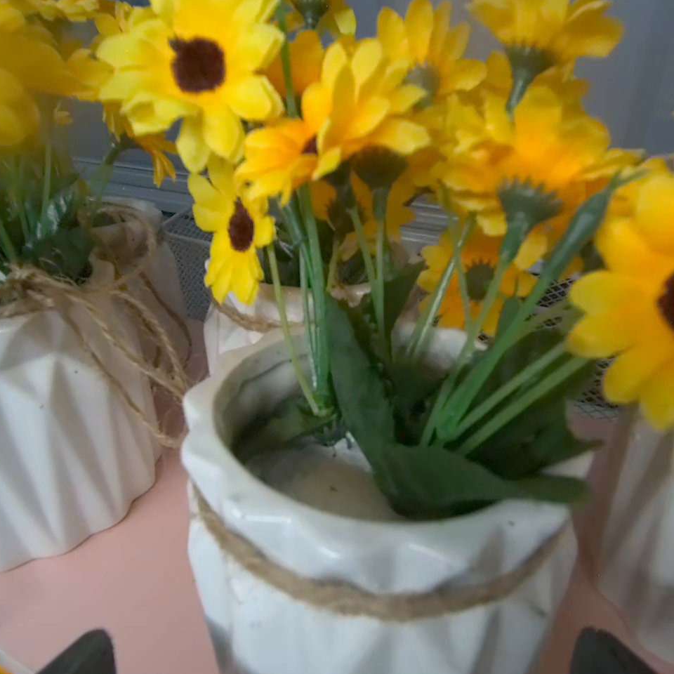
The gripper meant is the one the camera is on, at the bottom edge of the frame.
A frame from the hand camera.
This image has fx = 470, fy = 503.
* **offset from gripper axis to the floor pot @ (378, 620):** right by 0.004 m, then up by 0.020 m
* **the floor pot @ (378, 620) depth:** 0.079 m
